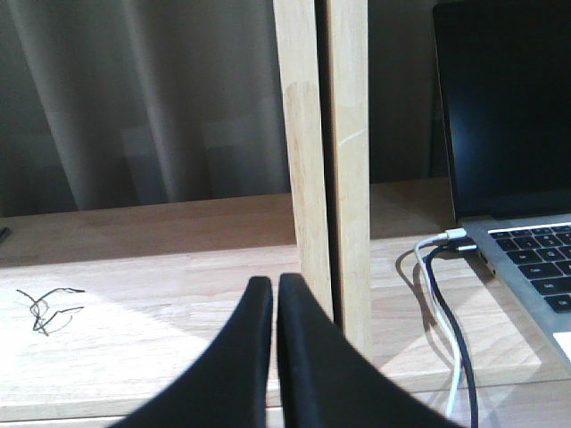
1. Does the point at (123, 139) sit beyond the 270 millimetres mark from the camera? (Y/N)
Y
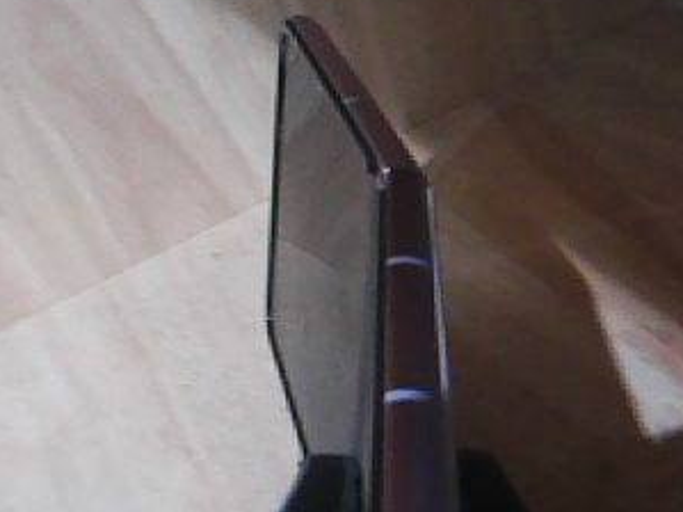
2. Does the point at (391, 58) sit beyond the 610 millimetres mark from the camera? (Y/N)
N
